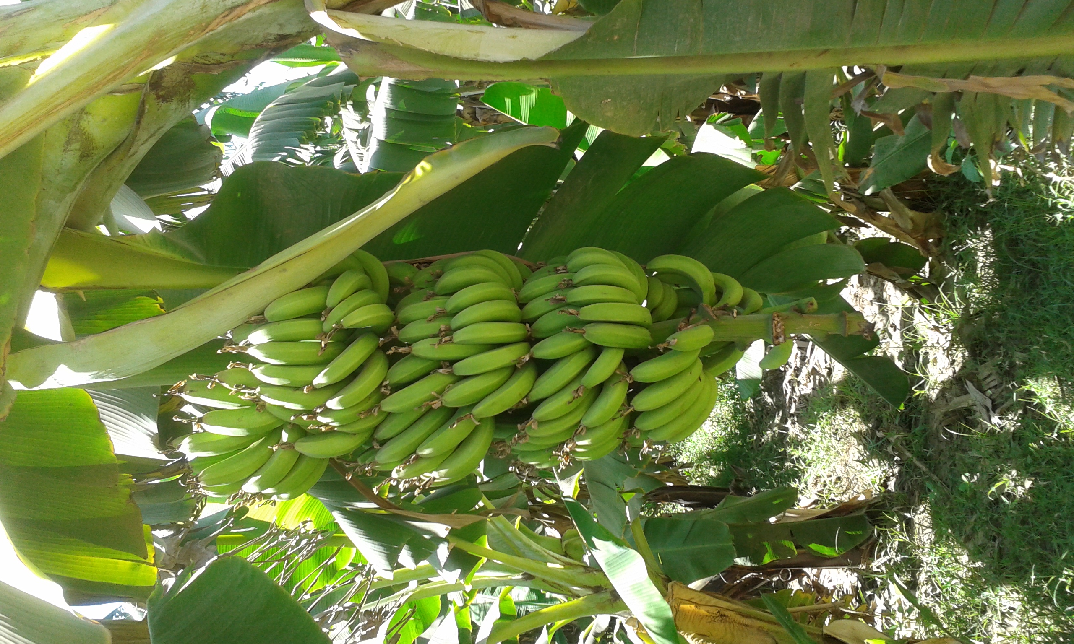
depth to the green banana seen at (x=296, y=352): 113.1 centimetres
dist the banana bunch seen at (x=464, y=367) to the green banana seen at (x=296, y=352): 24.9 centimetres
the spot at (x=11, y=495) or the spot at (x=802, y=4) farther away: the spot at (x=11, y=495)
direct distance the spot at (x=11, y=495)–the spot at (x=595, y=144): 118.2 centimetres
